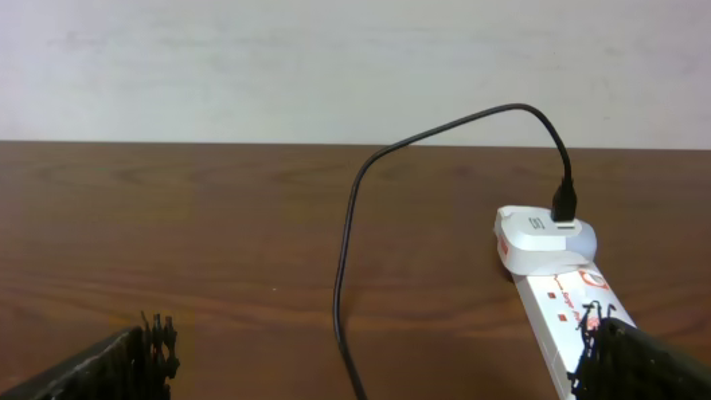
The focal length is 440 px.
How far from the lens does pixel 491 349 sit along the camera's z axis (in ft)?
0.978

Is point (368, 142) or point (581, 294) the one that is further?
point (368, 142)

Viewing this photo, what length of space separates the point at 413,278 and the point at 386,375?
9.9 centimetres

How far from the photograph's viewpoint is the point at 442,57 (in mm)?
559

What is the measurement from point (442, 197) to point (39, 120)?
0.592 metres

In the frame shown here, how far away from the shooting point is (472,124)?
60.0 centimetres

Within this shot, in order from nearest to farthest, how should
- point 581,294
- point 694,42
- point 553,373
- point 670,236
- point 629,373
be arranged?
point 629,373 → point 553,373 → point 581,294 → point 670,236 → point 694,42

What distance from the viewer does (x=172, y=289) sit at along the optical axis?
36.6 cm

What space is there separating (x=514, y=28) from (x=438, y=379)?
44.0 cm

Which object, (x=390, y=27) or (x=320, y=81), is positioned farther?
(x=320, y=81)

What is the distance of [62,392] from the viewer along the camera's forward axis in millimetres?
70

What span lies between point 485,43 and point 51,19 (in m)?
0.560

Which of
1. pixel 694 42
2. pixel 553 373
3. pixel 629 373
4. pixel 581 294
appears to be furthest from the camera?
pixel 694 42

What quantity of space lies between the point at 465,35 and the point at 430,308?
1.202 ft

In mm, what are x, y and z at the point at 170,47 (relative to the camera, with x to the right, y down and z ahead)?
(-243, -200, 577)

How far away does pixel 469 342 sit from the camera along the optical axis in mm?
304

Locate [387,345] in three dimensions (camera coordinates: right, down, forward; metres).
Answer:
(0.023, 0.103, 0.305)

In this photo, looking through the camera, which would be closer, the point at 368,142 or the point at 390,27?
the point at 390,27

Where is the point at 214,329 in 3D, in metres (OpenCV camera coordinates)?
(-0.105, 0.097, 0.325)

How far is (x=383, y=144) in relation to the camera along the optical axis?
62.3 centimetres

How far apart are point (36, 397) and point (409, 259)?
336 mm

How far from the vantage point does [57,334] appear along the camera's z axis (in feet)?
1.069

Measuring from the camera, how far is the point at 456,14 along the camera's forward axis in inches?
20.99
